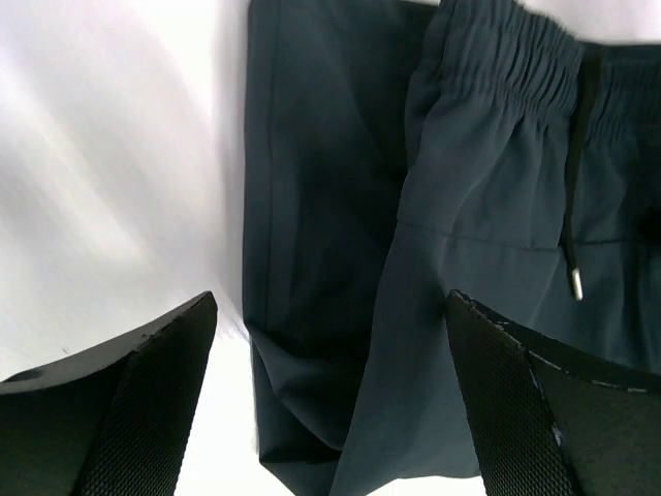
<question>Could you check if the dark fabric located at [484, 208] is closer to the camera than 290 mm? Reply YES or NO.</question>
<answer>YES</answer>
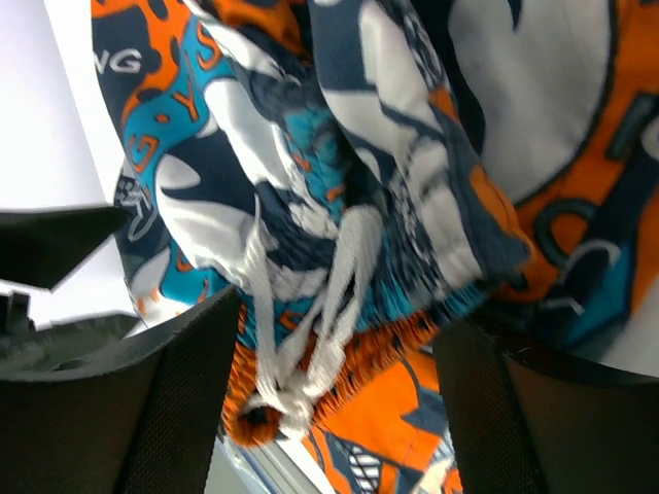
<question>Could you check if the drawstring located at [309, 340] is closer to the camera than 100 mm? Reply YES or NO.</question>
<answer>NO</answer>
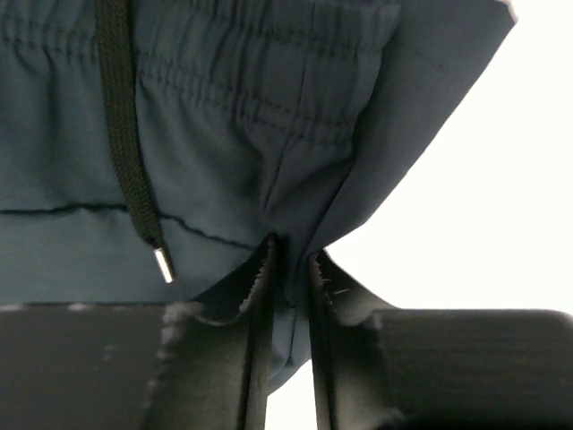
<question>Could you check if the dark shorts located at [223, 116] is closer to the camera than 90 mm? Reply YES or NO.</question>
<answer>NO</answer>
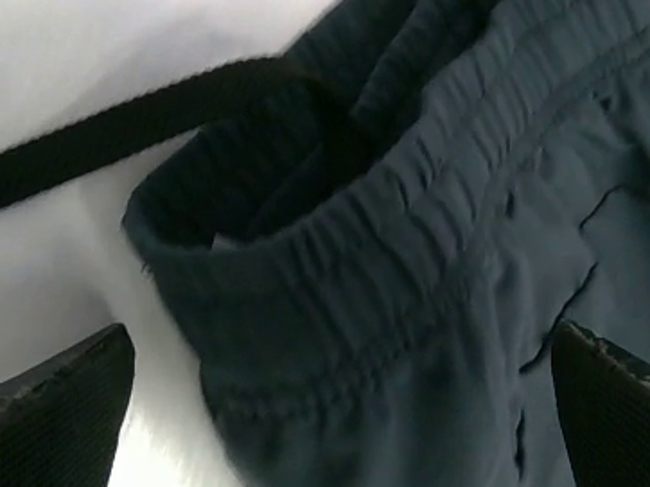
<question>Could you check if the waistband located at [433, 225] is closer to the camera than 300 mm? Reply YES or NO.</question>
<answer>YES</answer>
